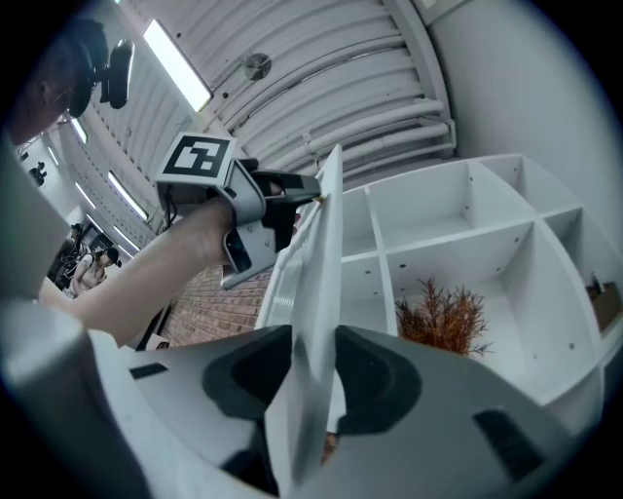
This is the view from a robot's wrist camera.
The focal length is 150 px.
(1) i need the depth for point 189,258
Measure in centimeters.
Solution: 11.4
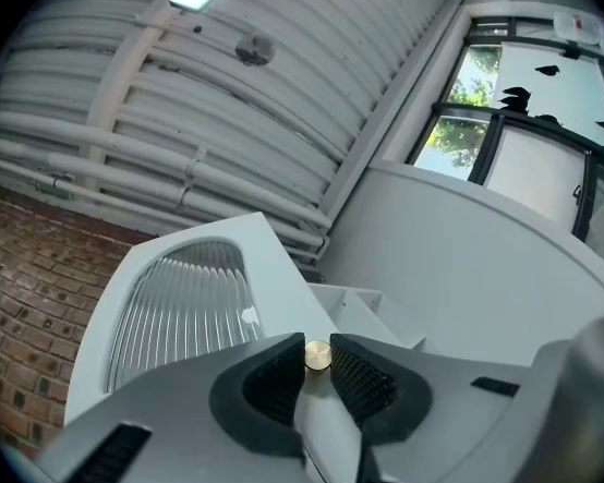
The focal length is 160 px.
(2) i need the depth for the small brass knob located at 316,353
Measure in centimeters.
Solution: 9.9
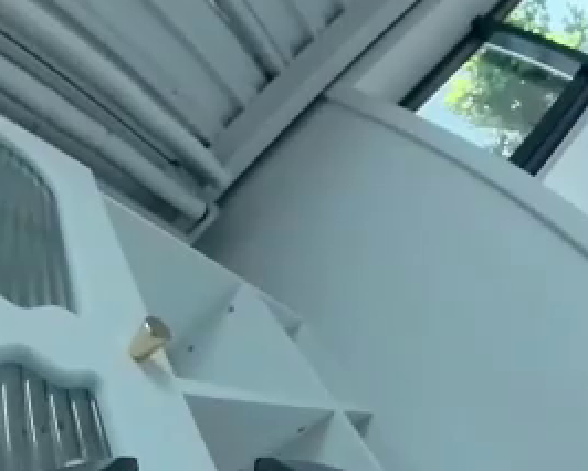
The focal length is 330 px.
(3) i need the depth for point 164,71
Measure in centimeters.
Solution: 127.1
